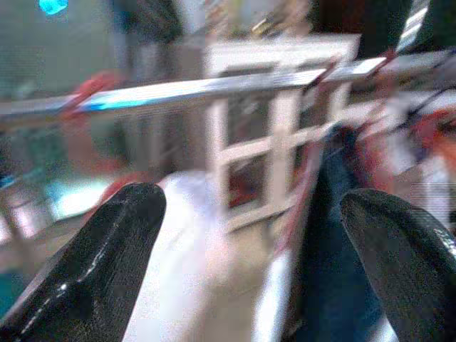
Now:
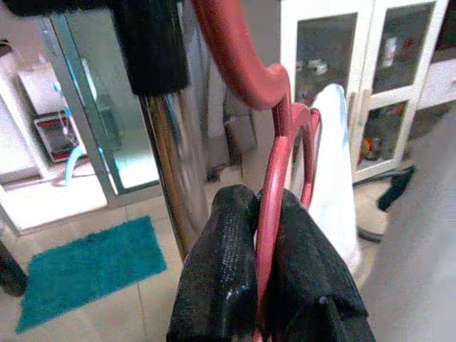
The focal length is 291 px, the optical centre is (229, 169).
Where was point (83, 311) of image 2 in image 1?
out of view
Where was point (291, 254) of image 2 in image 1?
on the gripper
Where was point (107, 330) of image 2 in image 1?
out of view
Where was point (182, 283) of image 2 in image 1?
on the gripper
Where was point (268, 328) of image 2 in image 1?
on the gripper
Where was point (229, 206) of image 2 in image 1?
on the gripper
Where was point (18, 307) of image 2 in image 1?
out of view
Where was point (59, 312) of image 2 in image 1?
out of view
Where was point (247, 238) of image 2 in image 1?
on the gripper
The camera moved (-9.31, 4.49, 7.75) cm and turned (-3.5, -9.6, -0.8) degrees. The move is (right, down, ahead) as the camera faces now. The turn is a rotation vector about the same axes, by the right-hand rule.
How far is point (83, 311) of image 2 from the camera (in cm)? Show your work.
Match in image 1: out of view, so can't triangulate
Depth by eye ~ 96.5 cm
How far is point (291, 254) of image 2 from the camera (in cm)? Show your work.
Match in image 1: it moves with the camera, so can't triangulate
Depth by eye ~ 6.3 cm
